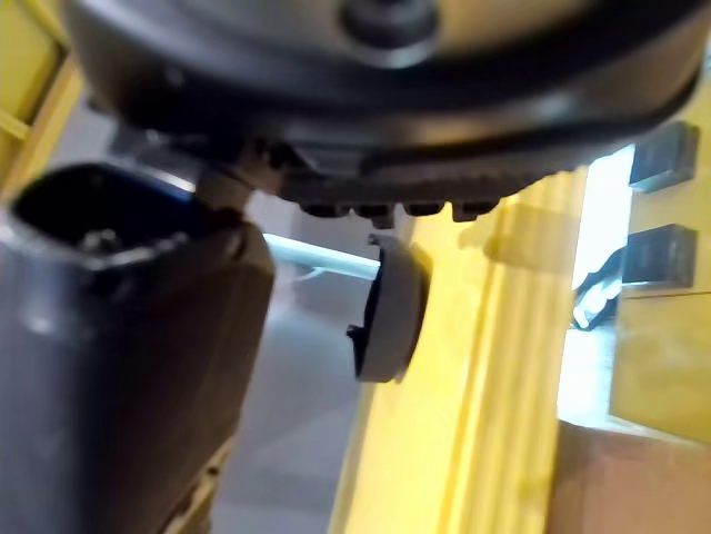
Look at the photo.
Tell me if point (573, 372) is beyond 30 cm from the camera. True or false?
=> False.
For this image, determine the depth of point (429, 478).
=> About 14.8 cm.
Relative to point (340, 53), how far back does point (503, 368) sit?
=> About 9.1 cm.
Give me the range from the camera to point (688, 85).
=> About 4.7 cm.
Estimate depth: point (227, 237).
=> About 5.2 cm.
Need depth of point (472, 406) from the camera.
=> About 13.1 cm.
